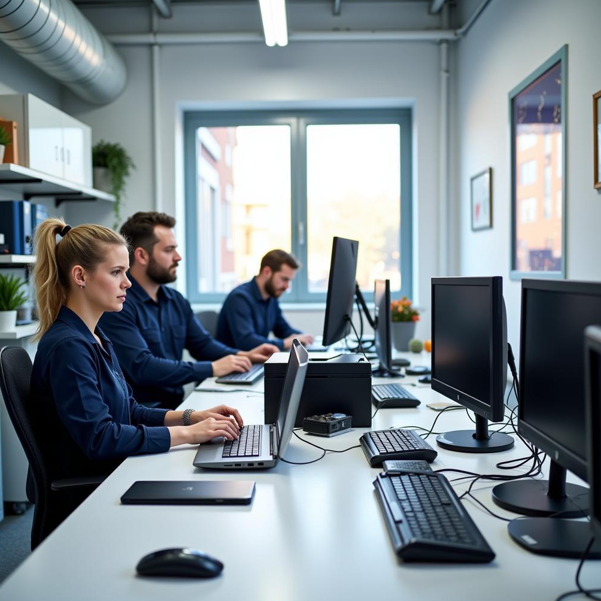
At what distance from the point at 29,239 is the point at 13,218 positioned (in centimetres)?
15

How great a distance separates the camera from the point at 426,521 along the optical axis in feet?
3.47

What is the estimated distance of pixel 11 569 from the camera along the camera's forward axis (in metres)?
2.39

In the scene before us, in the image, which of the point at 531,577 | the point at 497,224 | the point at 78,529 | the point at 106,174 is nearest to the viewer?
the point at 531,577

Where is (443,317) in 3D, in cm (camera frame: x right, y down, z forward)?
(41, 5, 180)

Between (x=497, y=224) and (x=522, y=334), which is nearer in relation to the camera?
(x=522, y=334)

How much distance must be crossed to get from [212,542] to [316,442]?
663mm

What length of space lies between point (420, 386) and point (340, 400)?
758 mm

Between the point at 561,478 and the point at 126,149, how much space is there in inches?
164

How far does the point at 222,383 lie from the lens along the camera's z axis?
257 centimetres

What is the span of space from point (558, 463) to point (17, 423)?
1243mm

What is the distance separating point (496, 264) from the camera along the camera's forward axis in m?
3.82

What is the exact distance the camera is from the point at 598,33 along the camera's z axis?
246 cm

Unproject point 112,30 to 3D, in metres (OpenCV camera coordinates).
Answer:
(-1.40, -2.01, 4.63)

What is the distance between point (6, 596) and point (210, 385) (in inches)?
66.0

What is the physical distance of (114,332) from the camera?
254 cm

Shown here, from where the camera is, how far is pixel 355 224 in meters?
5.06

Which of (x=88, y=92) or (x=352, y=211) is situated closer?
(x=88, y=92)

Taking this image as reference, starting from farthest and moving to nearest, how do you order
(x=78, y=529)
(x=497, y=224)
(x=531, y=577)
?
(x=497, y=224) > (x=78, y=529) > (x=531, y=577)

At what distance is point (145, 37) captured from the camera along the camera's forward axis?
14.7 feet

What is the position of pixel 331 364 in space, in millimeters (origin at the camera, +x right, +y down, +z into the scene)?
(91, 188, 1846)

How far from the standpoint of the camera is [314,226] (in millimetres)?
5025

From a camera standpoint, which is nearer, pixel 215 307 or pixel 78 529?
pixel 78 529
